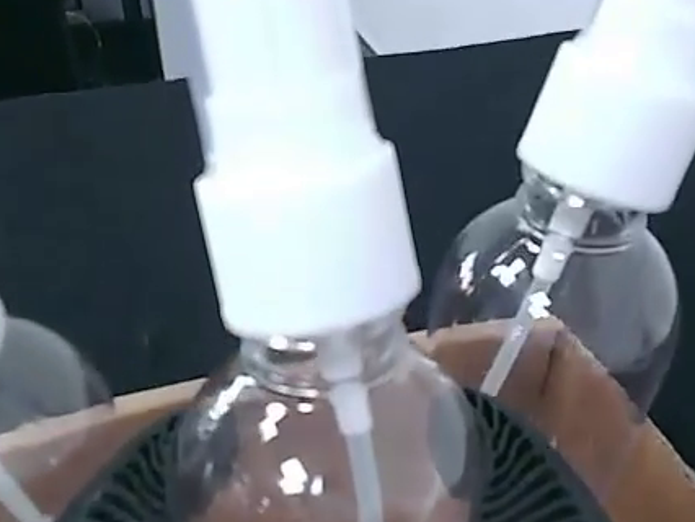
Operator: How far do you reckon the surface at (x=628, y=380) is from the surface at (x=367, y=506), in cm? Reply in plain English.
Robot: It's about 5.1cm.
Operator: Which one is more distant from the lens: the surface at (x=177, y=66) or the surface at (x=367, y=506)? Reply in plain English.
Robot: The surface at (x=177, y=66) is further.
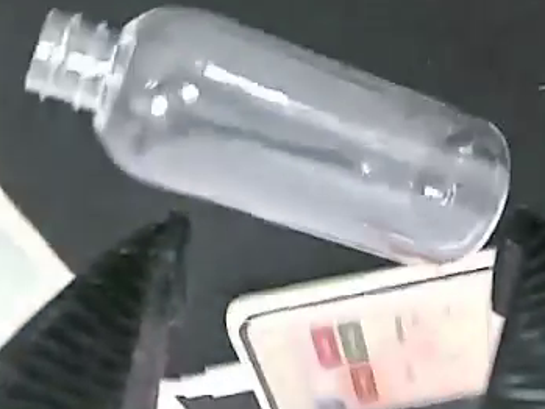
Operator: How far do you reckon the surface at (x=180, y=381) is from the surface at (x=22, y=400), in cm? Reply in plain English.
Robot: It's about 19.0cm.
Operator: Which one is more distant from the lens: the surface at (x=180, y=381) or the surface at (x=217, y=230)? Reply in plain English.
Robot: The surface at (x=180, y=381) is further.
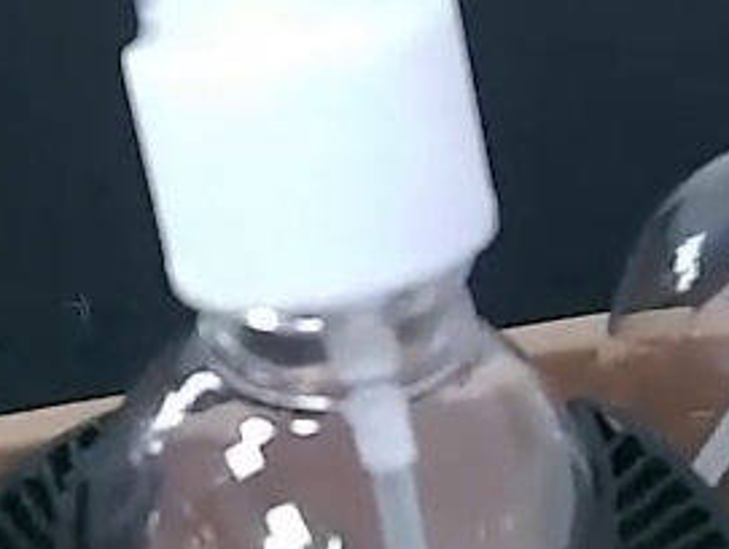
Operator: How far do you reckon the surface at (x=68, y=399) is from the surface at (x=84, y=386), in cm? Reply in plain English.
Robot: It's about 0.4cm.
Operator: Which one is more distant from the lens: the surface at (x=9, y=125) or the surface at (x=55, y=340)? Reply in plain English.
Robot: The surface at (x=9, y=125) is further.
